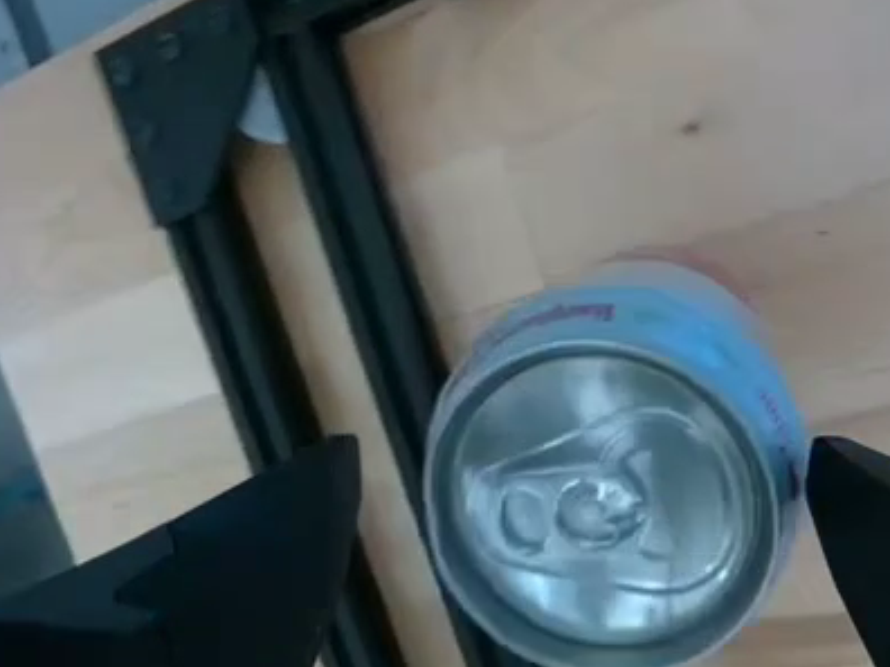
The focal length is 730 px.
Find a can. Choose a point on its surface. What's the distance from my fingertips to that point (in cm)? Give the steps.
Where the fingertips would meet: at (581, 465), depth ≈ 11.0 cm
Can: at (614, 479), depth ≈ 11.1 cm
Forward = object depth - fingertip depth = 11.1 - 11.0 = 0.1 cm
Right of the fingertips ≈ 0.5 cm
Down from the fingertips ≈ 0.2 cm
Straight-line distance = sqrt(forward^2 + right^2 + down^2) = sqrt(0.1^2 + 0.5^2 + 0.2^2) = 0.5 cm
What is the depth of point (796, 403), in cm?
22.3
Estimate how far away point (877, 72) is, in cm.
20.2
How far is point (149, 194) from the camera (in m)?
0.25
